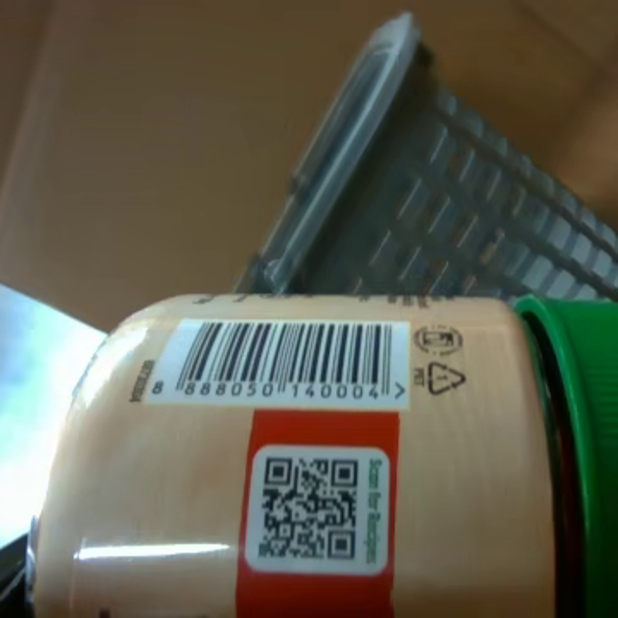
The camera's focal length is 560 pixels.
distance camera to the jar = 6.4 centimeters
true distance the barcode at (236,361) to the jar at (344,455) = 2.0 centimeters
the barcode at (236,361) real-world length = 3.2 centimeters
